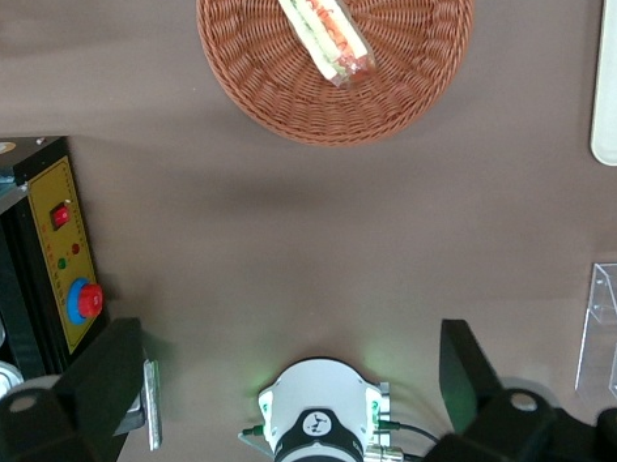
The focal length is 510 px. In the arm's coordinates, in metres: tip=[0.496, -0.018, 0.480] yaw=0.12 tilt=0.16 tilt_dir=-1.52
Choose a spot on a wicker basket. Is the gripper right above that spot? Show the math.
Wicker basket: at (337, 1)
Spot straight below the gripper: (323, 84)
Error right in the picture ≈ 0.017 m
Error up in the picture ≈ 0.095 m
Picture right, in the arm's axes = (cos(yaw), sin(yaw)) = (cos(0.12), sin(0.12)) = (0.993, 0.120)
Picture up, in the arm's axes = (-sin(yaw), cos(yaw)) = (-0.120, 0.993)
Move = error right * picture right + error up * picture up = 0.017 * (0.993, 0.120) + 0.095 * (-0.120, 0.993) = (0.005, 0.096) m
New position = tip + move = (0.496, -0.018) + (0.005, 0.096) = (0.501, 0.078) m
Length of the move = sqrt(0.005^2 + 0.096^2) = 0.096 m
Lined up (within 0.02 m)? 0.096 >= 0.02, so no
